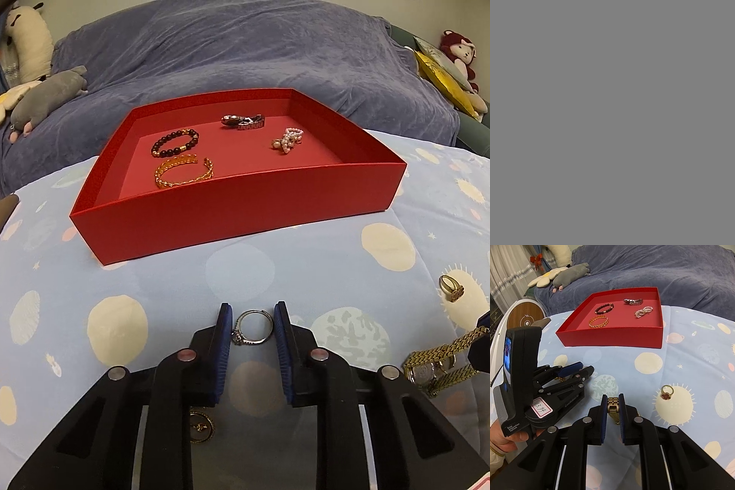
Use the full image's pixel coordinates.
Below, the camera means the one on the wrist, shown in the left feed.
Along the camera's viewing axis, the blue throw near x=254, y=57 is 77.1 centimeters out.
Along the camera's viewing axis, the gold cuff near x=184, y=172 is 22.1 centimeters out.
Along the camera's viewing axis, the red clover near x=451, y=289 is 12.6 centimeters out.
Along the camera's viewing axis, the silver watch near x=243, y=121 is 28.3 centimeters out.
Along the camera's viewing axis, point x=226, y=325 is 10.4 centimeters out.
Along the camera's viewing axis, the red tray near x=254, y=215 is 15.0 centimeters out.
